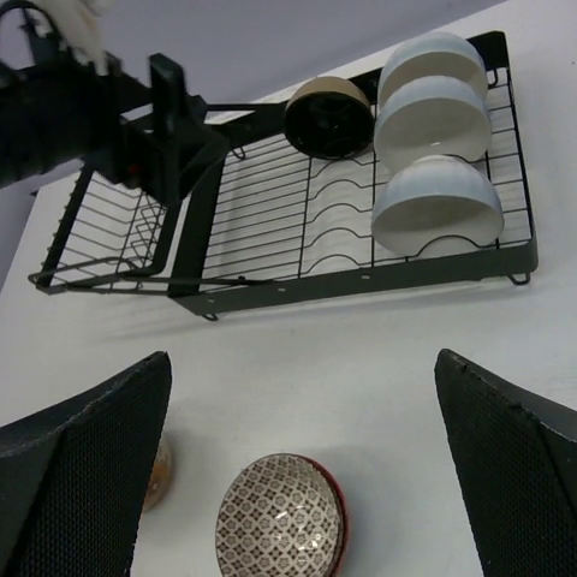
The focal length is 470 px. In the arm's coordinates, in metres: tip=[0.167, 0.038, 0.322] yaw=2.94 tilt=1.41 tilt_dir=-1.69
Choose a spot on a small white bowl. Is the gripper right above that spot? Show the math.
Small white bowl: at (435, 53)
Where the gripper would land: (476, 479)
Gap right in the image: about 0.048 m, after correcting for the viewing angle (in raw pixels, the point is left of the landing spot)
Gap up in the image: about 0.365 m
Image right, in the arm's axes = (cos(yaw), sin(yaw)) = (cos(2.94), sin(2.94)) = (-0.980, 0.200)
Image up, in the arm's axes = (-sin(yaw), cos(yaw)) = (-0.200, -0.980)
Move = gap right * image right + gap up * image up = 0.048 * (-0.980, 0.200) + 0.365 * (-0.200, -0.980) = (-0.120, -0.348) m
Target = tip + move = (0.167, 0.038) + (-0.120, -0.348) = (0.047, -0.310) m
Length of the move = sqrt((-0.120)^2 + (-0.348)^2) = 0.368 m
Lined up (within 0.02 m)? 0.368 >= 0.02, so no
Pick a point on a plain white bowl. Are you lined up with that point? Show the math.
Plain white bowl: at (438, 209)
Where the gripper would land: (476, 479)
Gap right in the image: about 0.018 m, after correcting for the viewing angle (in raw pixels, the point is left of the landing spot)
Gap up in the image: about 0.215 m
Image right, in the arm's axes = (cos(yaw), sin(yaw)) = (cos(2.94), sin(2.94)) = (-0.980, 0.200)
Image up, in the arm's axes = (-sin(yaw), cos(yaw)) = (-0.200, -0.980)
Move = gap right * image right + gap up * image up = 0.018 * (-0.980, 0.200) + 0.215 * (-0.200, -0.980) = (-0.061, -0.207) m
Target = tip + move = (0.167, 0.038) + (-0.061, -0.207) = (0.106, -0.169) m
Length of the move = sqrt((-0.061)^2 + (-0.207)^2) = 0.216 m
Lined up (within 0.02 m)? 0.216 >= 0.02, so no
